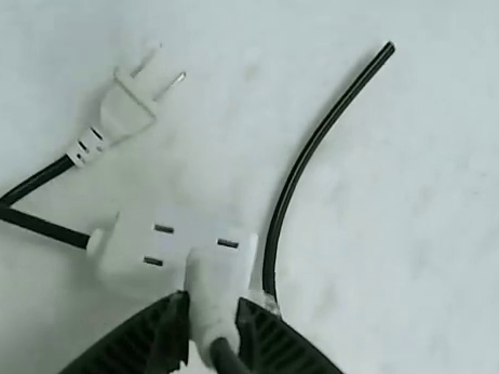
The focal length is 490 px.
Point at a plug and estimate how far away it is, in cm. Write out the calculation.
Position in the image: (132, 99)
Endpoints: (103, 99), (146, 128)
Size in pixels = sqrt((146 - 103)**2 + (128 - 99)**2) = 52 px
Actual size ~ 1.9 cm
Distance = focal length * actual size / size in pixels = 490 * 1.9 / 52 = 17.9 cm
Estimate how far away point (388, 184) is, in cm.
17.8
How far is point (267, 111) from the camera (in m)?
0.184
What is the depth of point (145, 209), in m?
0.173
